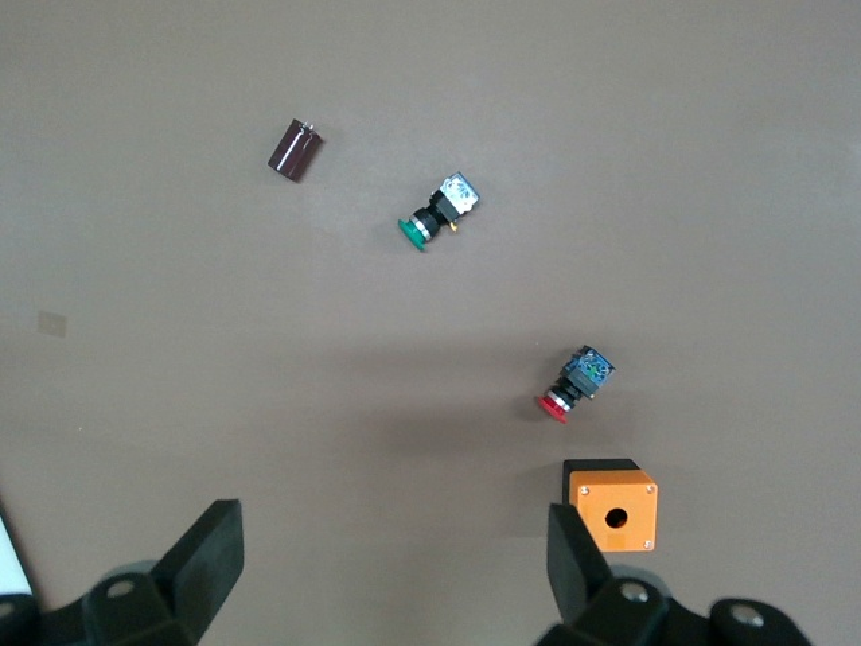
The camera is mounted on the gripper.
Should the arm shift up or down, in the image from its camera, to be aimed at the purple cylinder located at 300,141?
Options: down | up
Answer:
up
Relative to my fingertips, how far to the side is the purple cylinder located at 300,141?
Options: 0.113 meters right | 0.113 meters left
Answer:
0.113 meters left
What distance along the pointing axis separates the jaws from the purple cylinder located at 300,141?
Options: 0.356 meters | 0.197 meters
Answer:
0.356 meters
